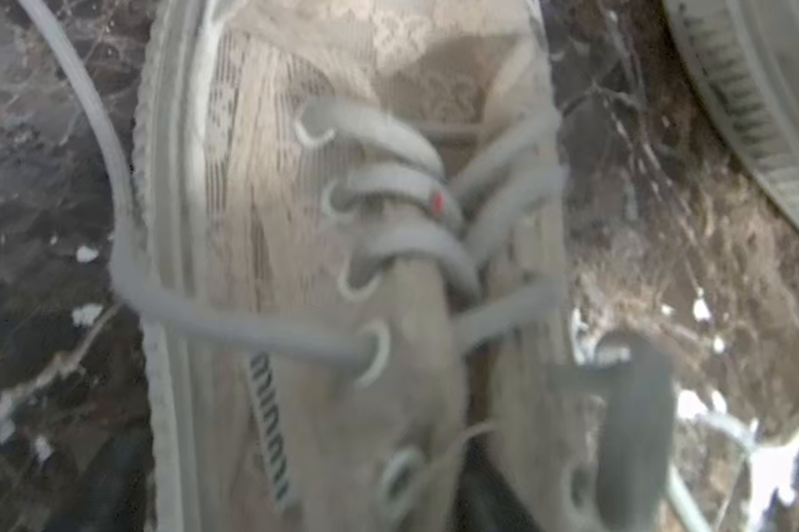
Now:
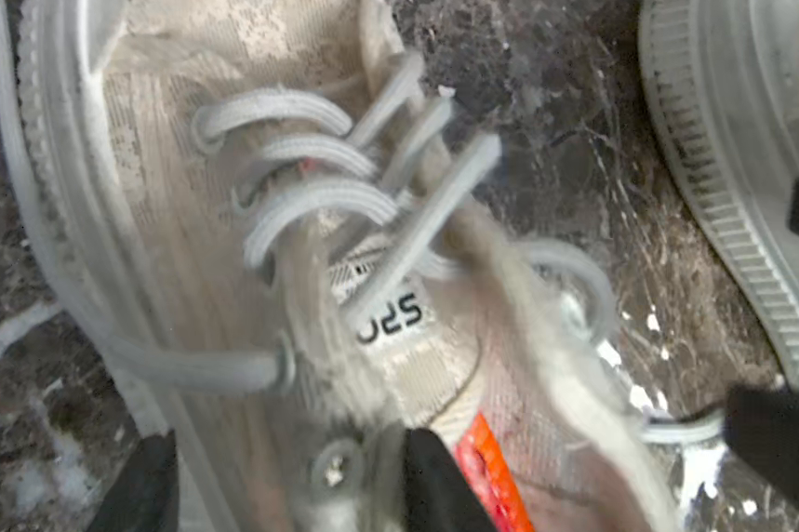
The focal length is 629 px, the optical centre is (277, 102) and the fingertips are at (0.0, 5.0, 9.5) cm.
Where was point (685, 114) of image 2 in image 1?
[723, 53]
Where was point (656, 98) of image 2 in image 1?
[684, 35]
